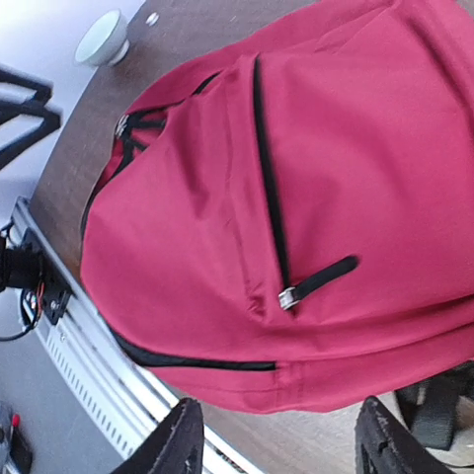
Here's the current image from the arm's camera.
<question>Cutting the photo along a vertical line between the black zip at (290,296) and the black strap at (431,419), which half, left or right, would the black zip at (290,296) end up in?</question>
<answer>left</answer>
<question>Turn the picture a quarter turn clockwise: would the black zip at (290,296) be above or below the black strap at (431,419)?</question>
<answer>above</answer>
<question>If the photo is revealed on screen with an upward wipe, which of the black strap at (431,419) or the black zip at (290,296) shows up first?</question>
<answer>the black strap</answer>
